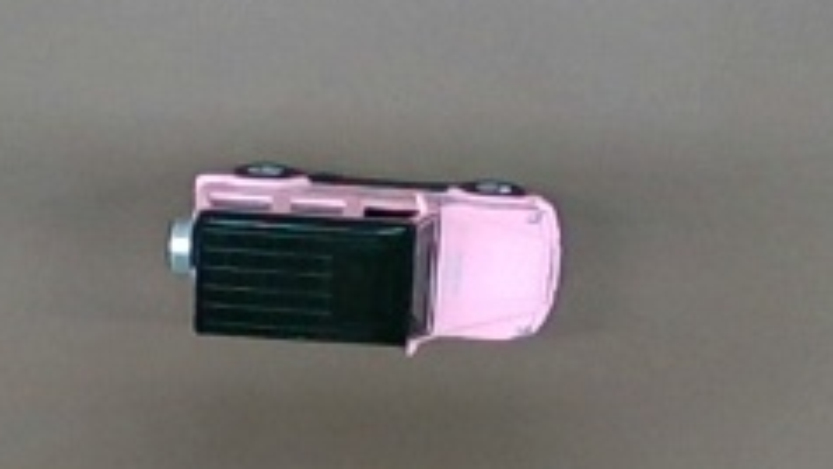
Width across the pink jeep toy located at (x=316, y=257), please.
Approximately 5.0 centimetres.
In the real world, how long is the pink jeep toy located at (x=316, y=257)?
Best guess, 12.3 centimetres.
